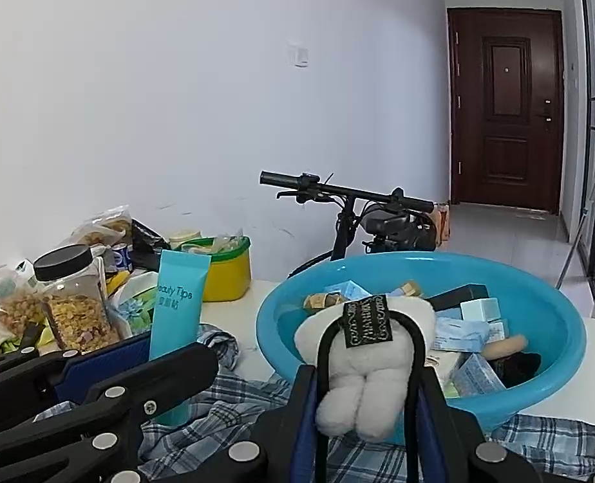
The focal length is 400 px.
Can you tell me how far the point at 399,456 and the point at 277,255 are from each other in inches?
45.97

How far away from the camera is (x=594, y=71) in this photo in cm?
209.7

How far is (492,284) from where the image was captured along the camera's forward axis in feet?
1.569

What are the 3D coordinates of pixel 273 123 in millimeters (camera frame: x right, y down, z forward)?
(-91, -415, 1358)

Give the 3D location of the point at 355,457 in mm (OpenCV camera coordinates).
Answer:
(48, 199, 325)

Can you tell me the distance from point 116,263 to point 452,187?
4.009 meters

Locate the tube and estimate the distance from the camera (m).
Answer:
[176, 315], 0.147 m

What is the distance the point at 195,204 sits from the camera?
1086mm

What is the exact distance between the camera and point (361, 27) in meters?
1.841

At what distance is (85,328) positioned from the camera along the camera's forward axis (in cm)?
49.2

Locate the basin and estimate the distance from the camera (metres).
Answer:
(563,359), 0.270 metres

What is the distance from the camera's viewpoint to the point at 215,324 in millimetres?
613

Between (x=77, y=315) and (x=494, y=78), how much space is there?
417.9 centimetres

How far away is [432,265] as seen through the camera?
0.535 m

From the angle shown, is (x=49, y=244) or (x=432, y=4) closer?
(x=49, y=244)

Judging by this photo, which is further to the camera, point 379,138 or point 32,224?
point 379,138

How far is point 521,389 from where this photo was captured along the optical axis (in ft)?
0.798

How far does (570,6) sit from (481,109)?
1.512 m

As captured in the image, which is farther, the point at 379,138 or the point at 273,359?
the point at 379,138
